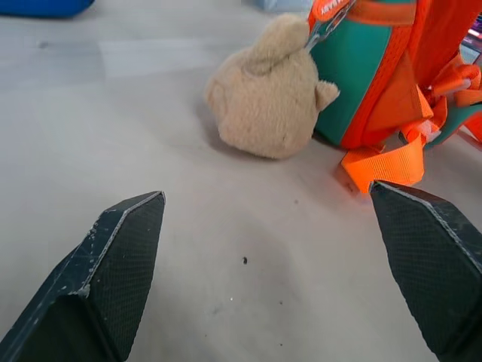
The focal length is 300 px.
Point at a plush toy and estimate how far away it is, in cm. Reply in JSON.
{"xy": [265, 96], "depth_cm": 18.3}
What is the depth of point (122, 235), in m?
0.069
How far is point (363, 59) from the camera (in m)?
0.192
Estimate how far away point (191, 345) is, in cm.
11.0
